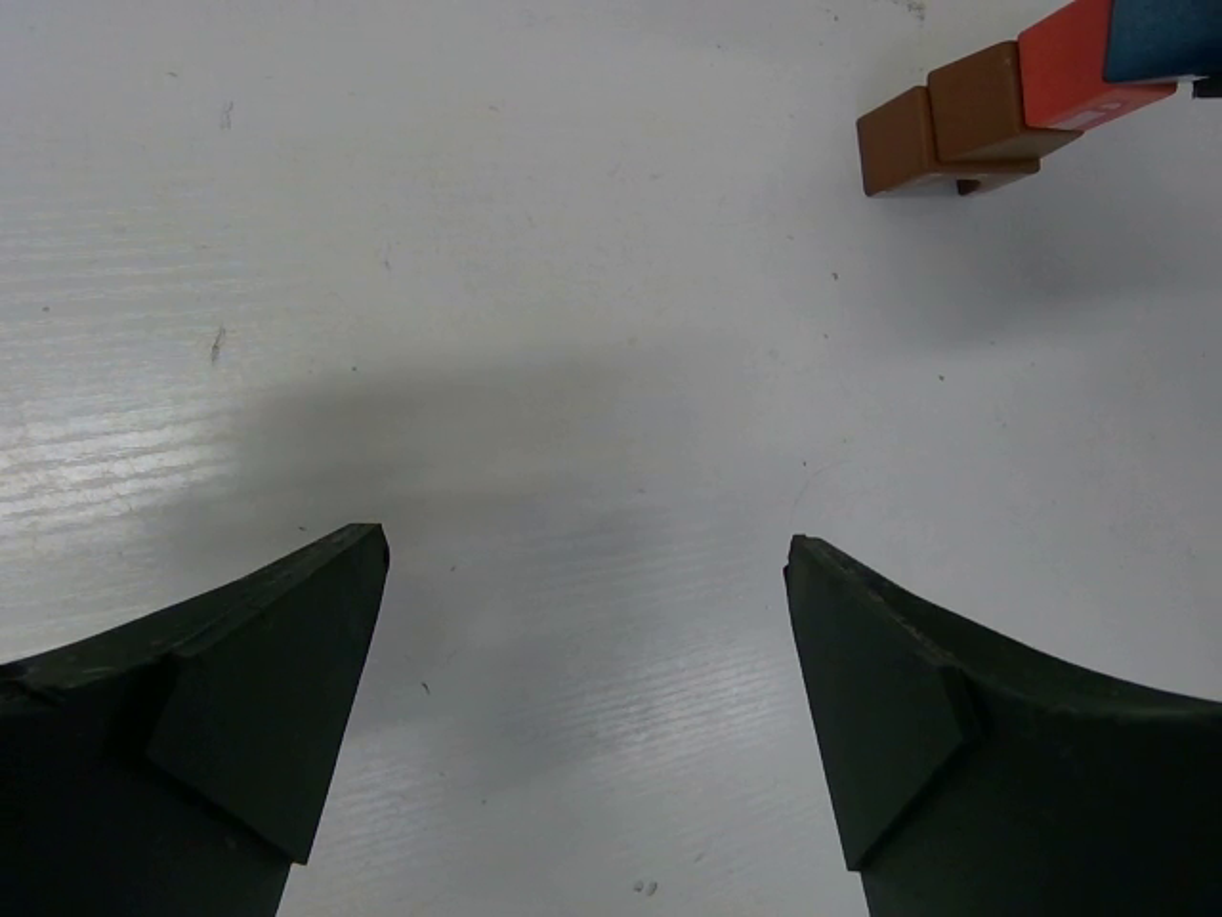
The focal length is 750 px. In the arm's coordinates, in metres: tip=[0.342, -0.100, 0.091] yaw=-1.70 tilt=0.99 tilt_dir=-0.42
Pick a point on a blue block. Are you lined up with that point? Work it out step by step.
Blue block: at (1165, 39)
Spot straight below the gripper: (480, 531)
Error right in the image ≈ 0.156 m
Error up in the image ≈ 0.133 m
Image right, in the arm's axes = (cos(yaw), sin(yaw)) = (cos(-1.70), sin(-1.70)) = (-0.129, -0.992)
Image up, in the arm's axes = (-sin(yaw), cos(yaw)) = (0.992, -0.129)
Move = error right · image right + error up · image up = 0.156 · (-0.129, -0.992) + 0.133 · (0.992, -0.129) = (0.112, -0.172) m
Target = tip + move = (0.342, -0.100) + (0.112, -0.172) = (0.454, -0.272) m
Distance to move = √(0.112² + (-0.172)²) = 0.205 m
Lined up (within 0.02 m)? 0.205 ≥ 0.02, so no
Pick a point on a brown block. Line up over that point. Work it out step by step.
Brown block: at (974, 90)
Spot straight below the gripper: (480, 531)
Error right in the image ≈ 0.148 m
Error up in the image ≈ 0.144 m
Image right, in the arm's axes = (cos(yaw), sin(yaw)) = (cos(-1.70), sin(-1.70)) = (-0.129, -0.992)
Image up, in the arm's axes = (-sin(yaw), cos(yaw)) = (0.992, -0.129)
Move = error right · image right + error up · image up = 0.148 · (-0.129, -0.992) + 0.144 · (0.992, -0.129) = (0.124, -0.165) m
Target = tip + move = (0.342, -0.100) + (0.124, -0.165) = (0.466, -0.265) m
Distance to move = √(0.124² + (-0.165)²) = 0.206 m
Already lined up (within 0.02 m)? 0.206 ≥ 0.02, so no
